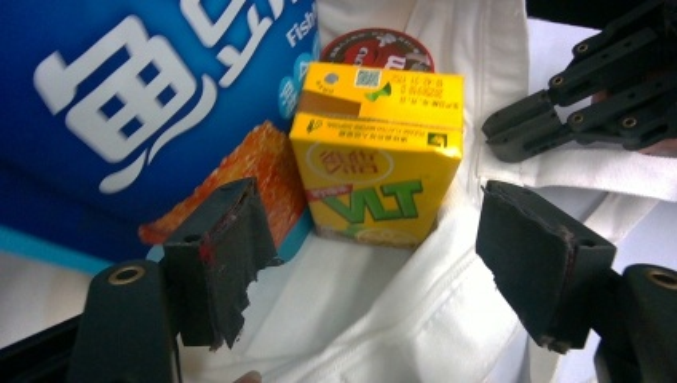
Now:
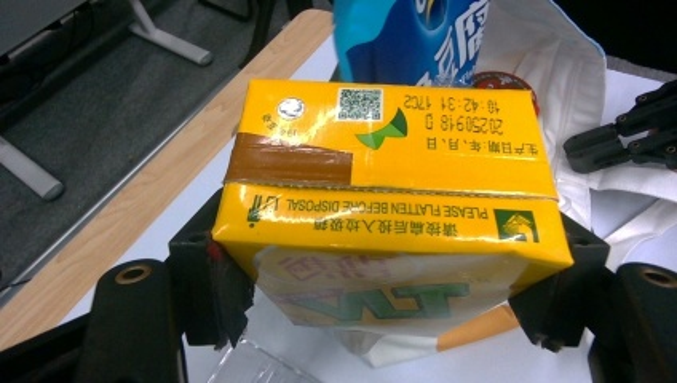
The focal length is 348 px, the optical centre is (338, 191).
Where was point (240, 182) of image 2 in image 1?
moved
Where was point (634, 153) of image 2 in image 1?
[577, 131]
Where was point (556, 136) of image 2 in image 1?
[473, 115]
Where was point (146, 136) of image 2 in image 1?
hidden
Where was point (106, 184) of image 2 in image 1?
out of view
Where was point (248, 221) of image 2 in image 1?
moved
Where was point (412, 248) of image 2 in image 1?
moved
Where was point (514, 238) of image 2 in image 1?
moved
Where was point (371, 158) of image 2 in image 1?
moved
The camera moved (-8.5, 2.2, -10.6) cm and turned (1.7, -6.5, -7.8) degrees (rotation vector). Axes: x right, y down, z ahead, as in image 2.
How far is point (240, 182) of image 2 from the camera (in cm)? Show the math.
Match in image 1: it moved, so can't triangulate
Estimated depth ≈ 7.2 cm
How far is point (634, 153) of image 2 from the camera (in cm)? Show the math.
Match in image 1: (577, 131)
Lens distortion: small
With the camera's turn undone = (577, 131) rotated by (-1.7, 6.5, 7.8) degrees = (645, 175)
Disparity in y = 175 − 153 = 22 px
Pixels from centre = 175 − 191 = -16 px
Depth = (focal length × move down − pixels from centre × move ahead) / disparity = (348 × 2.2 − (-16) × (-10.6)) / 22 = (765.6 − 169.6) / 22 = 596 / 22 = 27.1 cm
